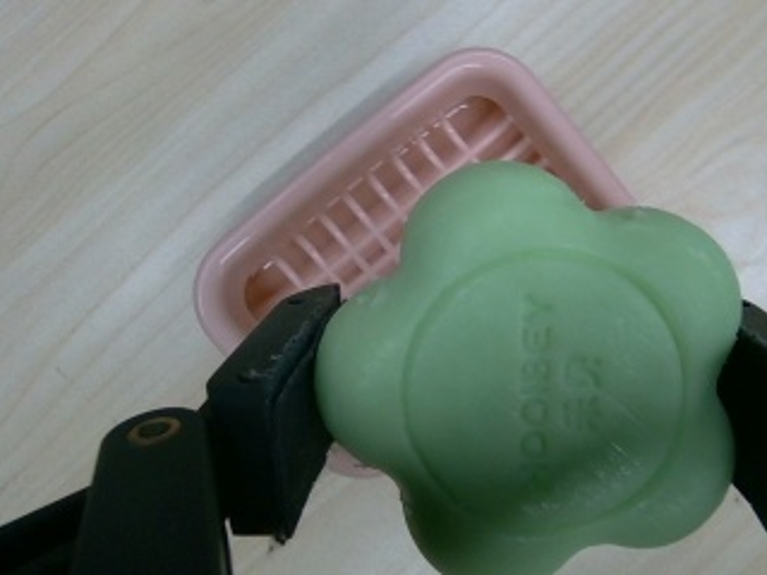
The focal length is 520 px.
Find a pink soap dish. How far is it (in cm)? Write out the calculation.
Location: (353, 226)
Edge pixels: (209, 252), (566, 118)
Apparent size = sqrt((566 - 209)**2 + (252 - 118)**2) = 381 px
True size ~ 11.2 cm
Distance = focal length * true size / apparent size = 520 * 11.2 / 381 = 15.3 cm
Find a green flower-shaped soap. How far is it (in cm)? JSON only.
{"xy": [530, 379], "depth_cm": 7.1}
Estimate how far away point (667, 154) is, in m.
0.189
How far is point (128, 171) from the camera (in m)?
0.178
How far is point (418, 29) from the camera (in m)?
0.183
